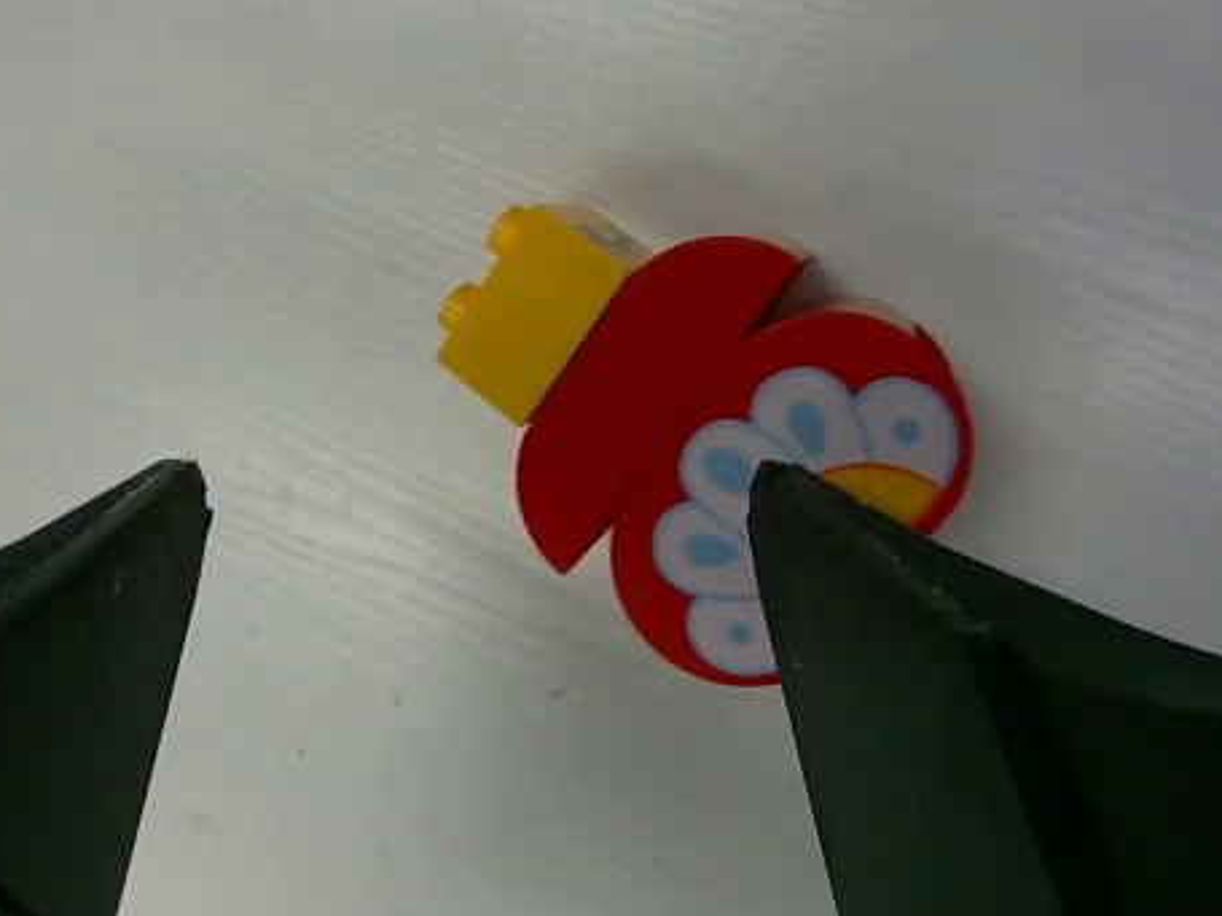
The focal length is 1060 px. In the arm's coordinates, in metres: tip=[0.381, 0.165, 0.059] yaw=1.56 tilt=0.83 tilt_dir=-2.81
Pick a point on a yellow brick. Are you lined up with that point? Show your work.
Yellow brick: pixel (519, 321)
Spot straight below the gripper: (527, 452)
Error right in the picture ~ -0.001 m
Error up in the picture ~ 0.021 m
Picture right, in the arm's axes = (cos(yaw), sin(yaw)) = (cos(1.56), sin(1.56)) = (0.011, 1.000)
Picture up, in the arm's axes = (-sin(yaw), cos(yaw)) = (-1.000, 0.011)
Move = error right * picture right + error up * picture up = -0.001 * (0.011, 1.000) + 0.021 * (-1.000, 0.011) = (-0.021, -0.001) m
Target = tip + move = (0.381, 0.165) + (-0.021, -0.001) = (0.360, 0.164) m
Distance to move = sqrt((-0.021)**2 + (-0.001)**2) = 0.021 m
Lined up (within 0.02 m)? 0.021 >= 0.02, so no
